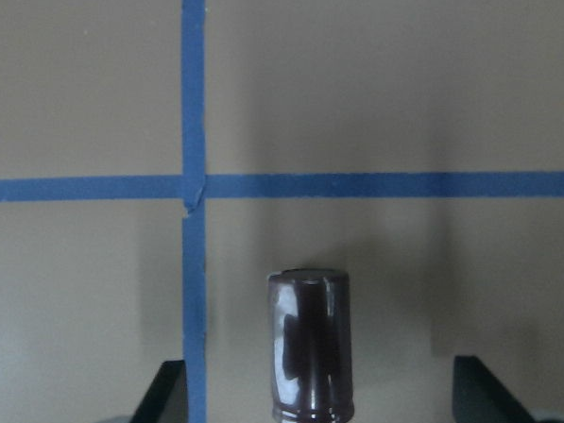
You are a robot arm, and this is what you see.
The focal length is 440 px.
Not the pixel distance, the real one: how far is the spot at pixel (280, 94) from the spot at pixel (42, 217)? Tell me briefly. Just about 4.5 inches.
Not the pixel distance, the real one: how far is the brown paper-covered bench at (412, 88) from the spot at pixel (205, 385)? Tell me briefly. Just about 5.7 inches.
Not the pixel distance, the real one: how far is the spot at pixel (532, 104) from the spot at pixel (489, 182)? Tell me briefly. Just about 1.3 inches.
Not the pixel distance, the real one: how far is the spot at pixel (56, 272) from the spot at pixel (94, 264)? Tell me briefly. Just about 0.7 inches.
